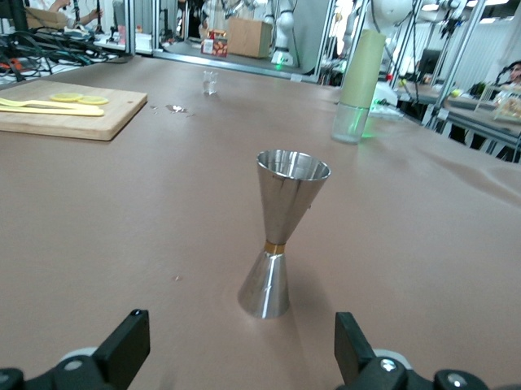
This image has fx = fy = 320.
Prompt: Need the vertical delta between the gripper's pointing axis and the jigger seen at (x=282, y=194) in gripper coordinates. Answer in millimetres.
Response: up 62 millimetres

Prompt: Along the gripper's axis, how far is the jigger ahead of the jaws? Answer in millimetres.
Response: around 26 millimetres

Prompt: Give me the side offset to the jigger, measured from the fingertips. Answer in millimetres.
Response: right 22 millimetres

